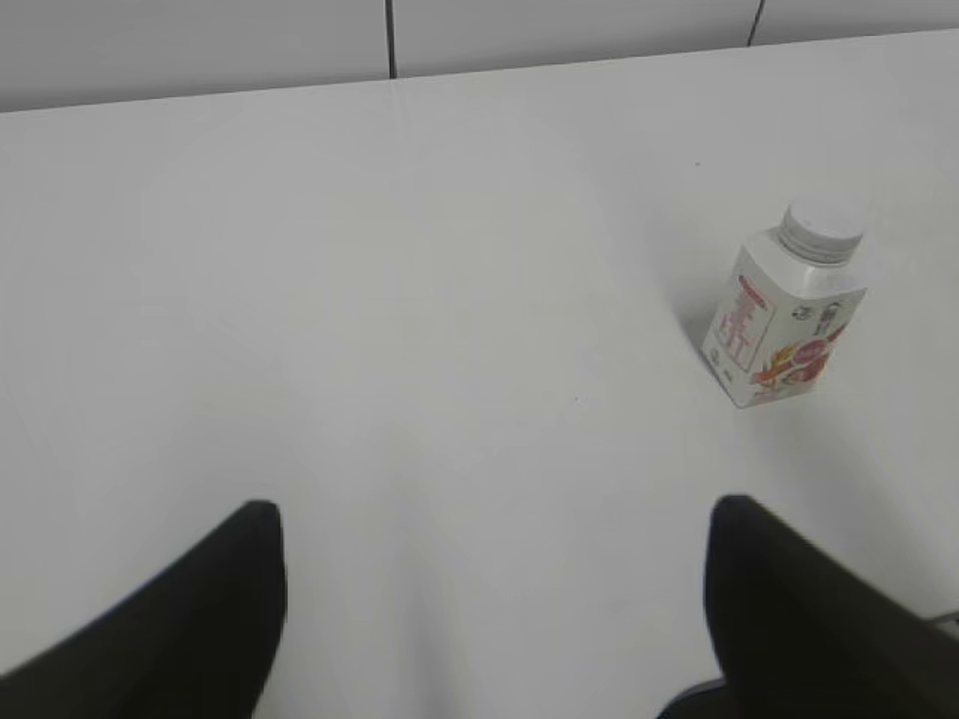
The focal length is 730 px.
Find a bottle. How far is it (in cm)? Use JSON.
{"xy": [782, 322], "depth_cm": 35.5}
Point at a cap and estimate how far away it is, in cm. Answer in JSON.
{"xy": [823, 225], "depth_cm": 34.8}
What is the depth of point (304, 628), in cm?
31.6
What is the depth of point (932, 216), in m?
0.507
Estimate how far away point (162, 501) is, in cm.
35.6
